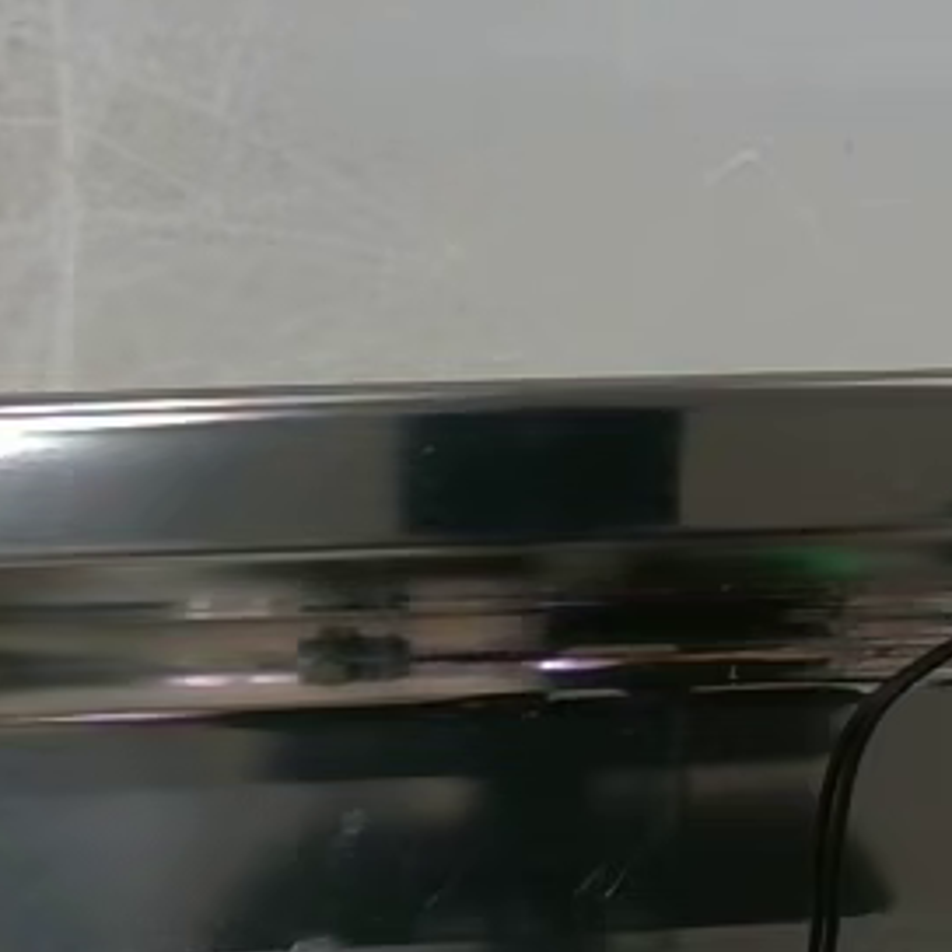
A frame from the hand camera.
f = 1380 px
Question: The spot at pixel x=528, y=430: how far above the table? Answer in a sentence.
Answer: Its height is 3.1 centimeters.

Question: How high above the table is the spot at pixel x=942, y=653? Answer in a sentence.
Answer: Its height is 0.0 centimeters.

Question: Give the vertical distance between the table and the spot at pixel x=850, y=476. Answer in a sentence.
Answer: It's 3.1 centimeters up.

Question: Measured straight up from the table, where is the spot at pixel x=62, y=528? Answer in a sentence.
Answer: It's 3.1 centimeters up.

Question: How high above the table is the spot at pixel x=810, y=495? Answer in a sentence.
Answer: It's 3.0 centimeters up.

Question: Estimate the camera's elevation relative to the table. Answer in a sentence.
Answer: It's 13.2 centimeters up.

